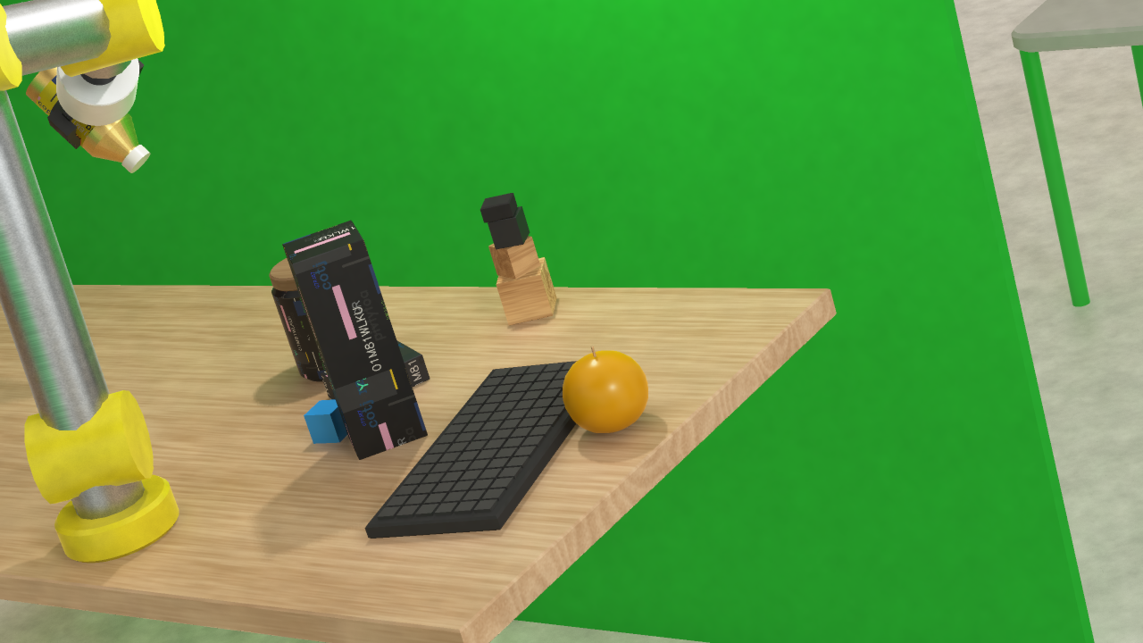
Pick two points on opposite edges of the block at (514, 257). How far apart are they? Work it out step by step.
Real size ≈ 4.5 cm
Edge pixels: (493, 264), (535, 252)
Size in the image = √((535 - 493)² + (264 - 252)²) = 44 px
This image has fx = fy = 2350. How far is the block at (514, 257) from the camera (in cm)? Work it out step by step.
Depth = focal length × real size / size in the image = 2350 × 4.5 / 44 = 240.3 cm
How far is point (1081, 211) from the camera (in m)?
4.075
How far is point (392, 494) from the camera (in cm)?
209.2
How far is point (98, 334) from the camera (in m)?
2.762
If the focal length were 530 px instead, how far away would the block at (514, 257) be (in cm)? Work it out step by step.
Depth = focal length × real size / size in the image = 530 × 4.5 / 44 = 54.2 cm
